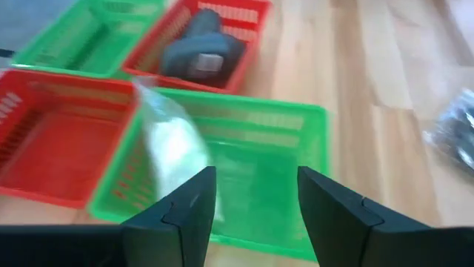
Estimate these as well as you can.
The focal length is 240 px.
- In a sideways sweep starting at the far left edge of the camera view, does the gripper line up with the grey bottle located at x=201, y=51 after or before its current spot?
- Before.
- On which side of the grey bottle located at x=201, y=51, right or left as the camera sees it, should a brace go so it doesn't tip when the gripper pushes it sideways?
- Left.
